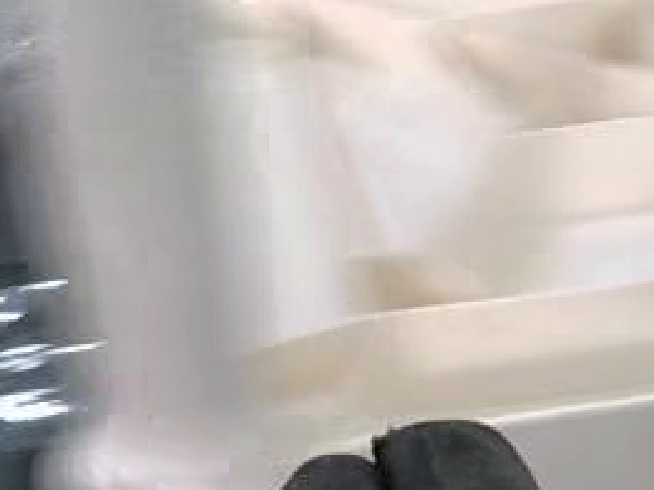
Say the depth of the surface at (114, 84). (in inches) The surface at (114, 84) sits about 6.6 inches away.
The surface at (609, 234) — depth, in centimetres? Close to 35.7 centimetres.
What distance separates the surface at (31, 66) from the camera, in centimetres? The camera is 17.1 centimetres from the surface at (31, 66).
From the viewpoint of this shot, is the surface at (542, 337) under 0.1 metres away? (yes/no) No.
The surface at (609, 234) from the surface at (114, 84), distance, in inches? Best guess: 9.1 inches.
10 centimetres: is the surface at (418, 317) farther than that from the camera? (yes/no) Yes.
